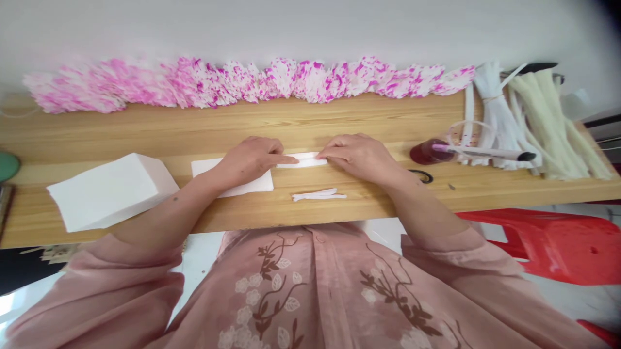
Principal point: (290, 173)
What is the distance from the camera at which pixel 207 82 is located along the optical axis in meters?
0.265

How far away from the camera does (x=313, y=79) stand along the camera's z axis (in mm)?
273

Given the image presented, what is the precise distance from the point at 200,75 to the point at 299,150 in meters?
0.236

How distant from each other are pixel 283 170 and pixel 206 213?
16.4 centimetres

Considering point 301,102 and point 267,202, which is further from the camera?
point 301,102

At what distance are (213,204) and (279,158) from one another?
0.518 feet

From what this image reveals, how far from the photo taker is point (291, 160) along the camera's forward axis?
24.8 cm

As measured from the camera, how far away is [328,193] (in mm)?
261

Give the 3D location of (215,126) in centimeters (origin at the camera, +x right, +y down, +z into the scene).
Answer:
(-15.0, -12.5, 30.6)

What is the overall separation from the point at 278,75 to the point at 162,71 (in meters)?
0.182

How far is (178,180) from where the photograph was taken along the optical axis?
0.273m

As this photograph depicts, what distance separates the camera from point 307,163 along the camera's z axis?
28.2cm

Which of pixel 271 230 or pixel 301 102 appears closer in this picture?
pixel 271 230

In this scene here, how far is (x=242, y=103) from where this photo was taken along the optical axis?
31.3 cm

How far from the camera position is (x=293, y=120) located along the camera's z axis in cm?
30.7

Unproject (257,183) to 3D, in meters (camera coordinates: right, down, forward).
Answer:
(-0.057, 0.022, 0.271)

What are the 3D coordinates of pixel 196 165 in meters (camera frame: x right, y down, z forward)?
(-0.170, -0.019, 0.278)

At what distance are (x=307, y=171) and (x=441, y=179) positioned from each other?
25.0cm

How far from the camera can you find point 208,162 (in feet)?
0.923

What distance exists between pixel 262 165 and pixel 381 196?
220 millimetres
